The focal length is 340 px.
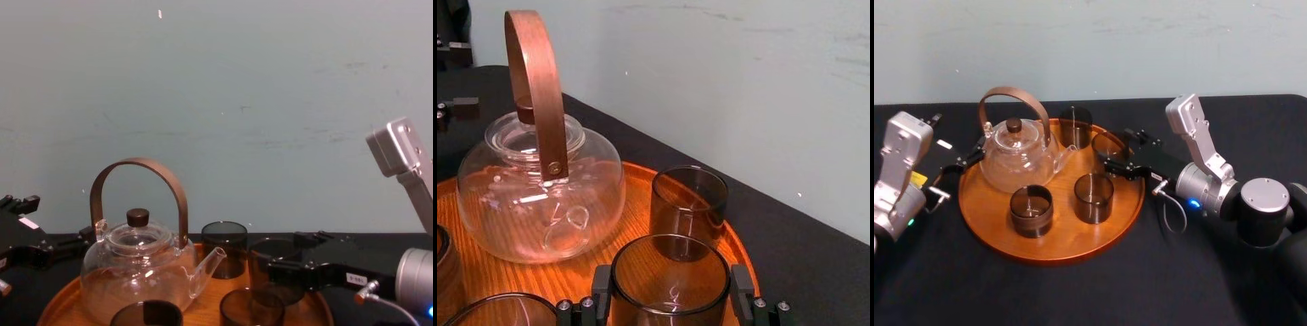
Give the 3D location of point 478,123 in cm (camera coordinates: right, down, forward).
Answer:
(-26.7, -6.1, 51.6)

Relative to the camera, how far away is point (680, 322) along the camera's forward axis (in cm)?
15.5

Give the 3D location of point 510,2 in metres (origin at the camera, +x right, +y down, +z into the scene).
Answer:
(-0.292, -0.327, 0.695)

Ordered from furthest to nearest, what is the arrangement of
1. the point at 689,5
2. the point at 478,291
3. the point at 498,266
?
the point at 689,5 → the point at 498,266 → the point at 478,291

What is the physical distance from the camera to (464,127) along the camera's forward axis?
49.6 centimetres

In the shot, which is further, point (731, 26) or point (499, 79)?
point (499, 79)

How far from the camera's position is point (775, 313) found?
0.485ft

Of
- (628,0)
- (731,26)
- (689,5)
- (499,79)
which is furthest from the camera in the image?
(499,79)

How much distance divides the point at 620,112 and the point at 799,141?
0.299 meters

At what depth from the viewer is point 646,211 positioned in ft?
1.126

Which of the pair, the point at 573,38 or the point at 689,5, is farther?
the point at 573,38

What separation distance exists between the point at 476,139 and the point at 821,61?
0.436 meters

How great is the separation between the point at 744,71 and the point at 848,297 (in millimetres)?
243

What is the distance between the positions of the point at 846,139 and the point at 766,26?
136 mm

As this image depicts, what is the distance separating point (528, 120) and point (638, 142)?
23.4 centimetres

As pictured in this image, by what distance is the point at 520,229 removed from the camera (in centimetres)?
24.8

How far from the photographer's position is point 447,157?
0.425m

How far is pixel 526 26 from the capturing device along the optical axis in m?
0.214

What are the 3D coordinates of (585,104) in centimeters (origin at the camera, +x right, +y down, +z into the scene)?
(-12.2, -10.4, 60.3)

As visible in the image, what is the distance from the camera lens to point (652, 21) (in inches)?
17.48

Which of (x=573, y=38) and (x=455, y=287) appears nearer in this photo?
(x=455, y=287)

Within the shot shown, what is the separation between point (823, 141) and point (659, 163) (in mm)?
196

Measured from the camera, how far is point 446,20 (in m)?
0.812
